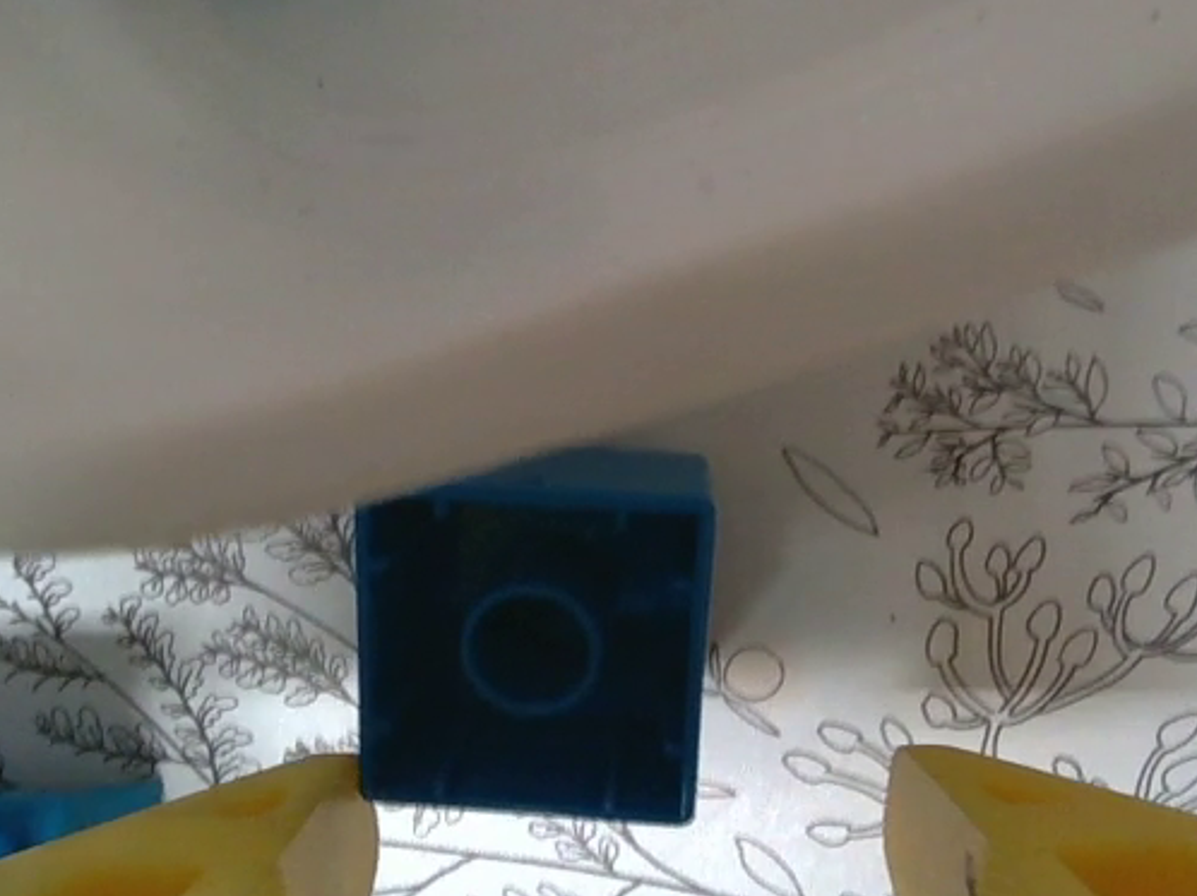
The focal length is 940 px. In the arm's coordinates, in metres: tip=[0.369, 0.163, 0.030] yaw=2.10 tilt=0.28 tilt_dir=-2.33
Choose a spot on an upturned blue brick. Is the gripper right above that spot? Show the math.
Upturned blue brick: at (532, 635)
Spot straight below the gripper: (632, 793)
Offset right in the image ≈ -0.009 m
Offset up in the image ≈ 0.017 m
Image right, in the arm's axes = (cos(yaw), sin(yaw)) = (cos(2.10), sin(2.10)) = (-0.505, 0.863)
Image up, in the arm's axes = (-sin(yaw), cos(yaw)) = (-0.863, -0.505)
Move = offset right × image right + offset up × image up = -0.009 × (-0.505, 0.863) + 0.017 × (-0.863, -0.505) = (-0.010, -0.016) m
Goal = tip + move = (0.369, 0.163) + (-0.010, -0.016) = (0.359, 0.147) m
Distance to move = √((-0.010)² + (-0.016)²) = 0.019 m
Lined up (within 0.02 m)? 0.019 < 0.02, so yes
